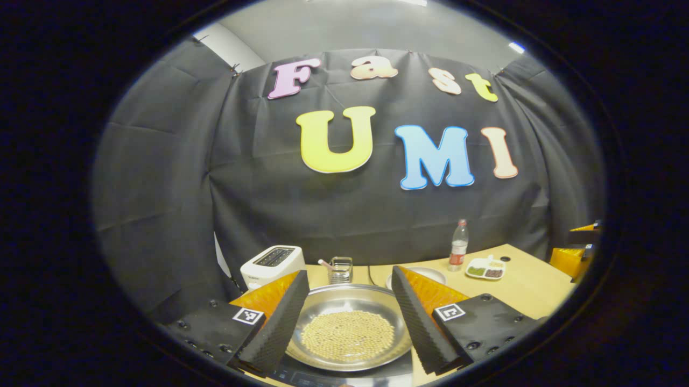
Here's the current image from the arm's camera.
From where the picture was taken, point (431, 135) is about 65 cm away.
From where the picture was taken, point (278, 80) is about 71 cm away.
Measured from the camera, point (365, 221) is 69 cm away.
